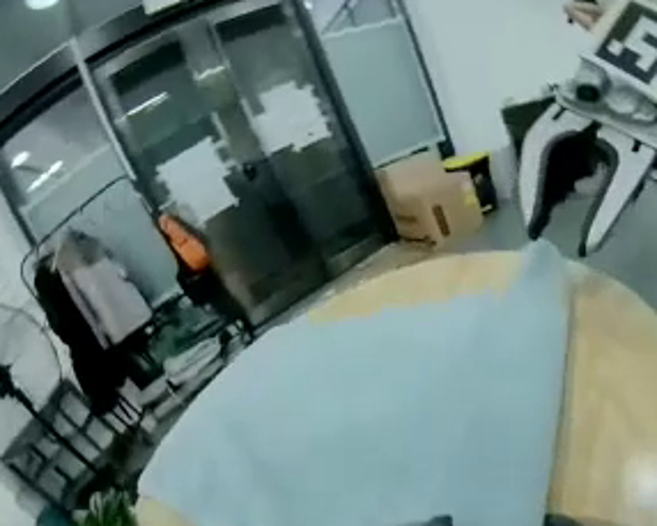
> I'd like the distance from the camera to point <350, 168>.
about 3.25 m
> Answer this for the image: point <428, 40> closer to the camera than point <614, 267>? Reply YES or NO.
NO
> How far back from the lens is point <359, 249>?
about 3.35 m
